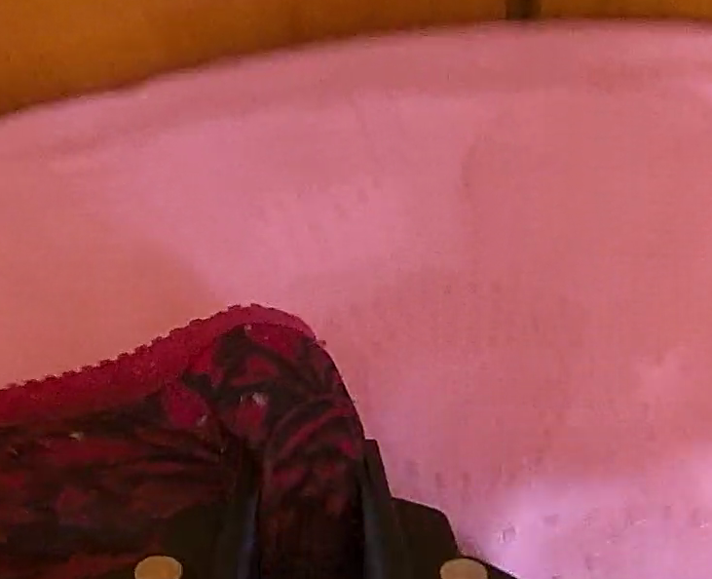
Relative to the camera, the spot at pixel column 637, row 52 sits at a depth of twenty-eight centimetres.
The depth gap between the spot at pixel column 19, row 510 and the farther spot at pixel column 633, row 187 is eight centimetres.
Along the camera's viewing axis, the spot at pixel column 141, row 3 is twenty-seven centimetres out.
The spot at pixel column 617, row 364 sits eighteen centimetres from the camera.
